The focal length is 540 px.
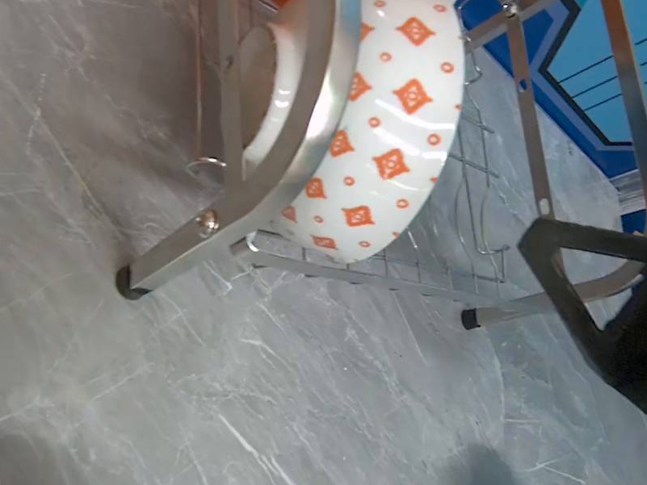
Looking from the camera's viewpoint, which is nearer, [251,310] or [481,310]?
[251,310]

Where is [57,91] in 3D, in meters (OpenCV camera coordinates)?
(-0.129, -0.068, 0.253)

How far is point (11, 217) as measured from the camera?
0.22 metres

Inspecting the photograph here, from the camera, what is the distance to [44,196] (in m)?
0.23

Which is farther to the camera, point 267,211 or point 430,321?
point 430,321

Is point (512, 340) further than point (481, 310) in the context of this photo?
Yes

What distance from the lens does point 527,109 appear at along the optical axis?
1.506 feet

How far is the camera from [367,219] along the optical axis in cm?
21.4

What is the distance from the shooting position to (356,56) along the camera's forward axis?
16.9 centimetres

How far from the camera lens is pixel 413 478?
0.38 metres

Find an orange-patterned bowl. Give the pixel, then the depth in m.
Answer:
(386, 127), 0.197 m

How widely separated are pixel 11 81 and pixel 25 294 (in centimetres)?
9.3

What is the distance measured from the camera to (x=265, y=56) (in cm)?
21.1

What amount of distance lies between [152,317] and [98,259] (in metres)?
0.04

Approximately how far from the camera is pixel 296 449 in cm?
30.6

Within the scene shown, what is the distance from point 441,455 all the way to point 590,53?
515mm

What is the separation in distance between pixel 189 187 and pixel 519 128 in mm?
476

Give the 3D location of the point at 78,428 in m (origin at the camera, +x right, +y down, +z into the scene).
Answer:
(-0.107, 0.076, 0.220)
